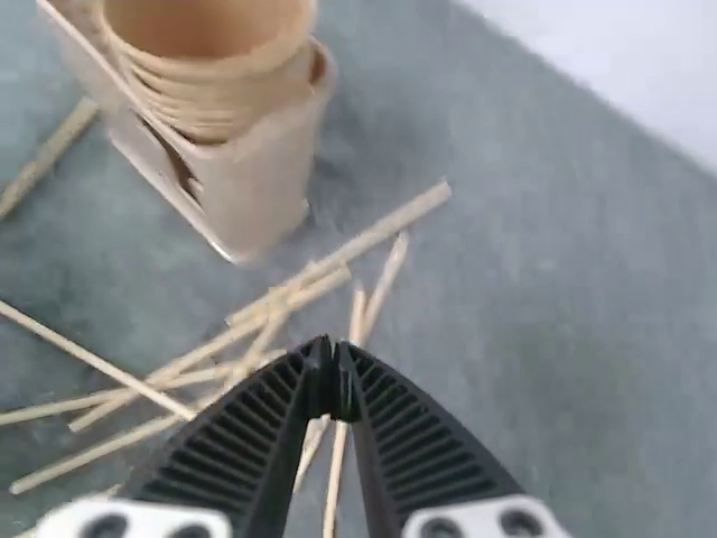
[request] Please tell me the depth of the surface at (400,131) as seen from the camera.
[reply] about 15.6 inches
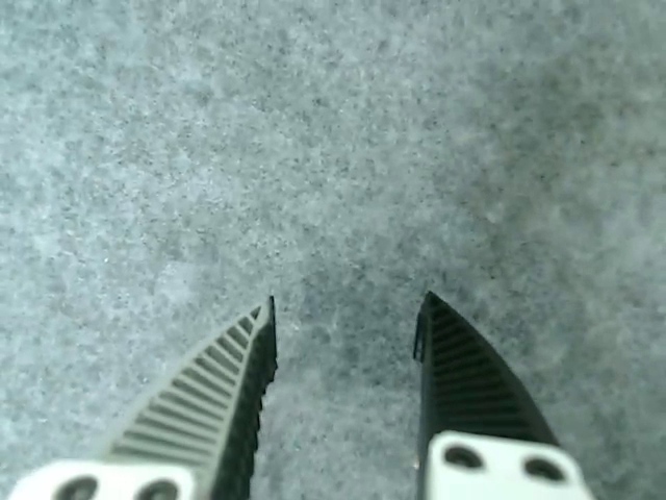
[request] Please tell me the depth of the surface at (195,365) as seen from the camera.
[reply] about 3.9 inches
